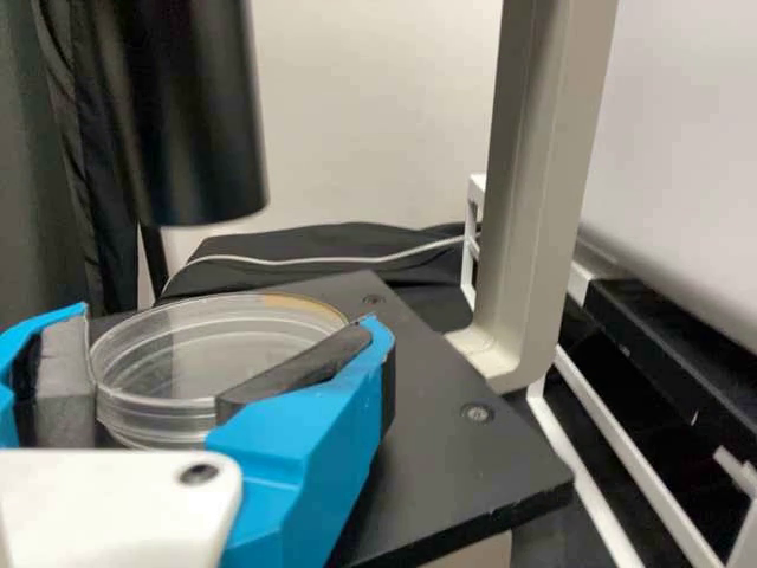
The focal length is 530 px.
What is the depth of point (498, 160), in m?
0.233
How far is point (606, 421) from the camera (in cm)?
34.4
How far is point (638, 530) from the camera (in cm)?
34.5
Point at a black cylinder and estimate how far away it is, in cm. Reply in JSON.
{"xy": [174, 58], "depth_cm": 13.7}
